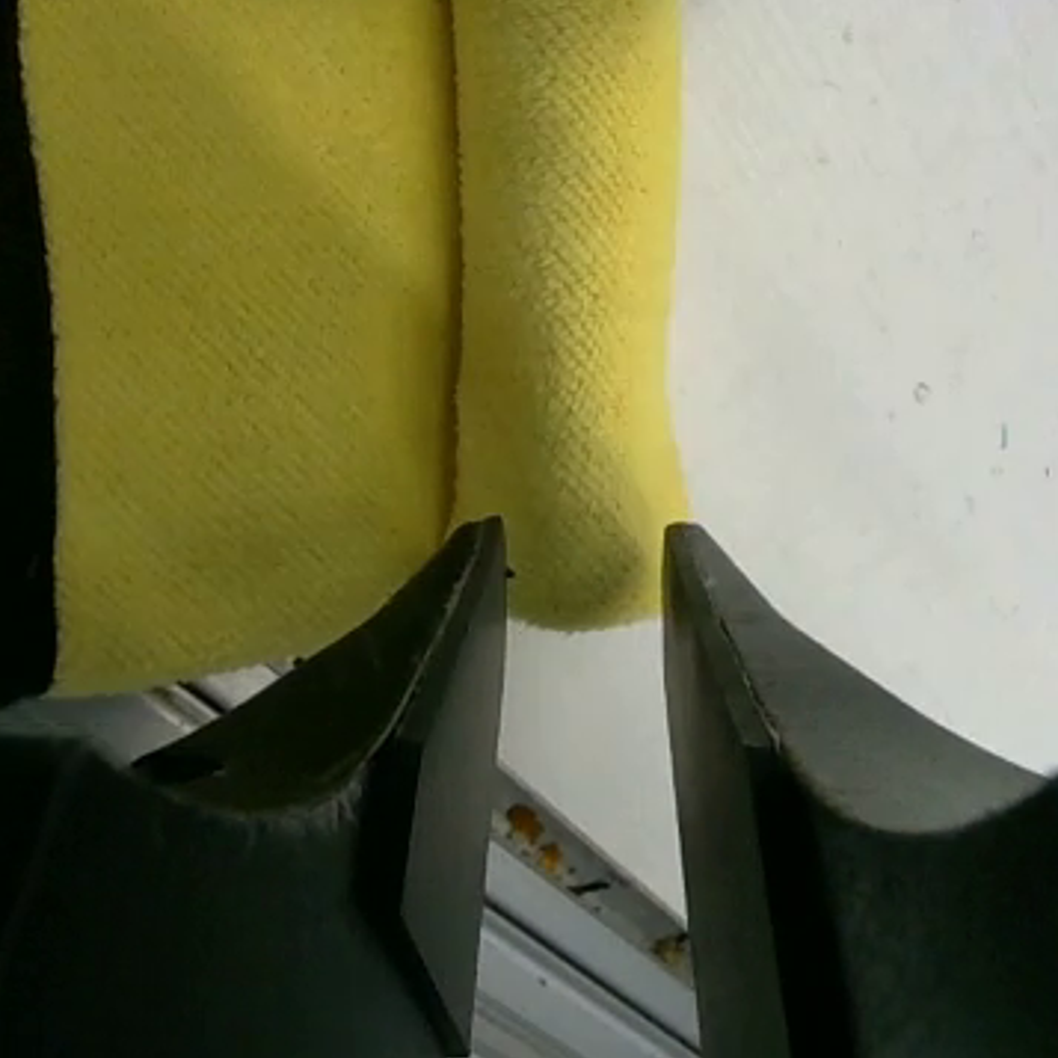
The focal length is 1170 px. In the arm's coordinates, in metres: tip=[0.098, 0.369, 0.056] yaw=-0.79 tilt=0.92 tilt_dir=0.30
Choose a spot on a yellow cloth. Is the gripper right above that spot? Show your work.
Yellow cloth: pixel (354, 105)
Where the gripper would land: (547, 540)
Offset right in the picture ≈ -0.020 m
Offset up in the picture ≈ 0.058 m
Picture right, in the arm's axes = (cos(yaw), sin(yaw)) = (cos(-0.79), sin(-0.79)) = (0.704, -0.710)
Picture up, in the arm's axes = (-sin(yaw), cos(yaw)) = (0.710, 0.704)
Move = offset right · picture right + offset up · picture up = -0.020 · (0.704, -0.710) + 0.058 · (0.710, 0.704) = (0.027, 0.055) m
Target = tip + move = (0.098, 0.369) + (0.027, 0.055) = (0.125, 0.424) m
Length of the move = √(0.027² + 0.055²) = 0.061 m
Lined up (within 0.02 m)? 0.061 ≥ 0.02, so no
